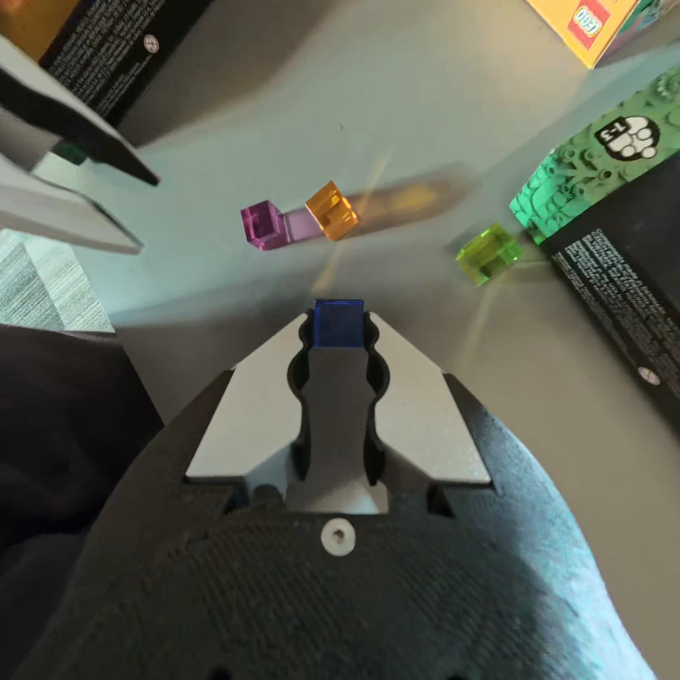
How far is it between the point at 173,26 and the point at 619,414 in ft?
1.429

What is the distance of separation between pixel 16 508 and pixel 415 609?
0.239 metres

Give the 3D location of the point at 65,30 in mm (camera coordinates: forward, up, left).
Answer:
(201, 218, 194)

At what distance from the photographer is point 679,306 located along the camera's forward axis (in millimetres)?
121

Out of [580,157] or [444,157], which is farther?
[444,157]

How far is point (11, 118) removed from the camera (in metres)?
0.123

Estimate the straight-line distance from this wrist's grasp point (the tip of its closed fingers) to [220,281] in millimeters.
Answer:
138

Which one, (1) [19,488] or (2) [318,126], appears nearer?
(1) [19,488]

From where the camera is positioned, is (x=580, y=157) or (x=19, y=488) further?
(x=19, y=488)

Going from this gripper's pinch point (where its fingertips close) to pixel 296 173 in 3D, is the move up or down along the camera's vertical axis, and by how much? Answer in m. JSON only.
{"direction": "up", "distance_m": 0.116}

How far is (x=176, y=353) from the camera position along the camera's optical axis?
251 millimetres

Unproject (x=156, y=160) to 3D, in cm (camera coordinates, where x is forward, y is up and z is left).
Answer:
(25.3, 15.9, 16.3)

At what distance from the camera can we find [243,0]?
231 millimetres

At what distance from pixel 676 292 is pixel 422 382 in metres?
0.125

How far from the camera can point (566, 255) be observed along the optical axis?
0.162 metres

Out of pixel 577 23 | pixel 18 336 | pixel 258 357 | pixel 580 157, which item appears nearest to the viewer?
pixel 258 357

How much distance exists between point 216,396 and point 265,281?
0.162 metres

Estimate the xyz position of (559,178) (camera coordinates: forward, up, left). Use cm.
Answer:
(13.7, 7.7, -10.5)

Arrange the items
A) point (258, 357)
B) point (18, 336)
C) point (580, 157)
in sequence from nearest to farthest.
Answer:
point (258, 357), point (580, 157), point (18, 336)

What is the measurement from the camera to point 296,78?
0.222m

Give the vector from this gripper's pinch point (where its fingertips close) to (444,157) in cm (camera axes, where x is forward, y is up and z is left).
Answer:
(4.5, 11.2, -7.2)

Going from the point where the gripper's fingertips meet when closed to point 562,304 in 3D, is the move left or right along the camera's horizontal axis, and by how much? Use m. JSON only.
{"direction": "right", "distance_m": 0.142}

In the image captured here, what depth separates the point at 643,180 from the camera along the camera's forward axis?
123mm

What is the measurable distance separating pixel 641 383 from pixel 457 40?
0.822 ft

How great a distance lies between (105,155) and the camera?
137 mm

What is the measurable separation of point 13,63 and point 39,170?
25.1 cm

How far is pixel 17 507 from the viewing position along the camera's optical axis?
16.4 cm
